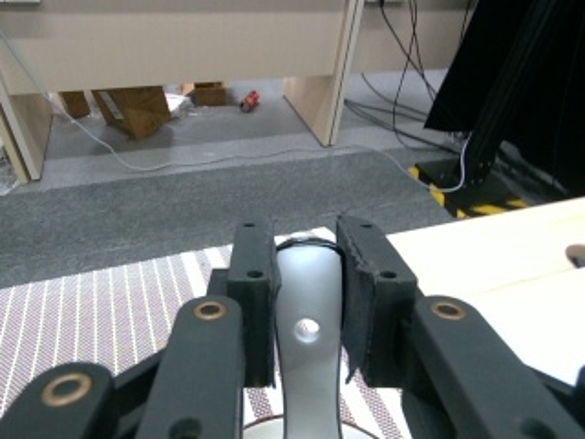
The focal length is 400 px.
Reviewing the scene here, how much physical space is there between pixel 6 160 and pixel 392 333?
171.2cm

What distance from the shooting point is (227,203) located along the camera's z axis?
1.420 meters

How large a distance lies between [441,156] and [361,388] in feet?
5.721

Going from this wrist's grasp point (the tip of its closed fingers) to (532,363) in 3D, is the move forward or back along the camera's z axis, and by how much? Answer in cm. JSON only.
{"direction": "forward", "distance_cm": 17.2}

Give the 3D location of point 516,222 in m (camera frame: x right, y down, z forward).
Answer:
(0.242, 0.003, 0.441)

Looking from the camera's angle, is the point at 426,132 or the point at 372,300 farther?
the point at 426,132

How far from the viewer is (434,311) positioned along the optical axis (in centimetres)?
6.8

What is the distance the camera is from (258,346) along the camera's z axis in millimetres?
75

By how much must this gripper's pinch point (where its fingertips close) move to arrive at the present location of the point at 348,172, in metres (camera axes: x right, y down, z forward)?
(0.224, -0.199, 1.535)

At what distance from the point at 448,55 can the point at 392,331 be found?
6.082 ft

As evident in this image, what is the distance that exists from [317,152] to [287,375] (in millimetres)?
1701

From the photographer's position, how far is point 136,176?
1486 mm

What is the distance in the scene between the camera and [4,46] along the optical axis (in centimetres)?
111.8

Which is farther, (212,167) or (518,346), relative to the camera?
(212,167)

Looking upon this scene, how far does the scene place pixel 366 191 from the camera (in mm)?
1564

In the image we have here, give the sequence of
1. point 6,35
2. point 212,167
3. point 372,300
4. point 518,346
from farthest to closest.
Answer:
point 212,167 → point 6,35 → point 518,346 → point 372,300

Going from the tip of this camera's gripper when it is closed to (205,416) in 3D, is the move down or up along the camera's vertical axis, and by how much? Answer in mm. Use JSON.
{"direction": "down", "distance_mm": 16}

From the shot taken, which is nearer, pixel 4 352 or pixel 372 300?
pixel 372 300

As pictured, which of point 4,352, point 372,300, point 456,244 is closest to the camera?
point 372,300

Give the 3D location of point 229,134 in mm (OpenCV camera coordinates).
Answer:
(-290, -388, 1800)

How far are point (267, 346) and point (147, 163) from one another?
161.0 cm

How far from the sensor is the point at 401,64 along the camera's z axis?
5.347 ft

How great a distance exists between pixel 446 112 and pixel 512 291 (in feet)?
4.556

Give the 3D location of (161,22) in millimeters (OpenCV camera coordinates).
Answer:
(-416, -626, 1235)

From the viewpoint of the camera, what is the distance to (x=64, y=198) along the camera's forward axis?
134.2 centimetres

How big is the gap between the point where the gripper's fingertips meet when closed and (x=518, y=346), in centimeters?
25.7

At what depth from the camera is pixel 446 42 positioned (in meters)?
1.629
